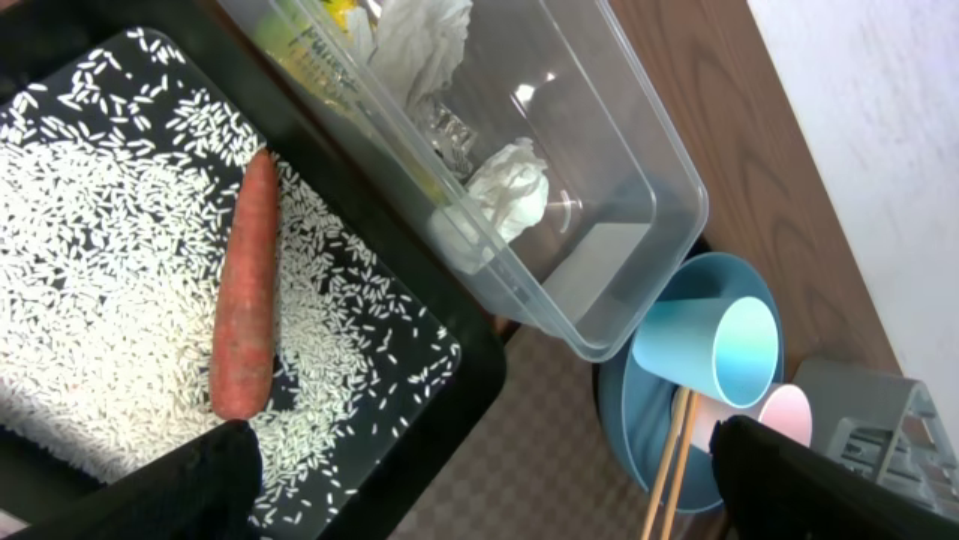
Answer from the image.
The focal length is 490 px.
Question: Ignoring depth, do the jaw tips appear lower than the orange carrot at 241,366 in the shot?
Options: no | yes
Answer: yes

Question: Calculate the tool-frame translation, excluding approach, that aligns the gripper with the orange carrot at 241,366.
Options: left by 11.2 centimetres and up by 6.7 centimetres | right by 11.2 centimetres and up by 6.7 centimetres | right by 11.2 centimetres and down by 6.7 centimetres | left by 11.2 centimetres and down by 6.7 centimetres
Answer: left by 11.2 centimetres and down by 6.7 centimetres

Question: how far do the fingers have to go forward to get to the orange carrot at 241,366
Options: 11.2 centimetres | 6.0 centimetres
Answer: 11.2 centimetres

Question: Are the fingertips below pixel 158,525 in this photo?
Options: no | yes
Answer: no

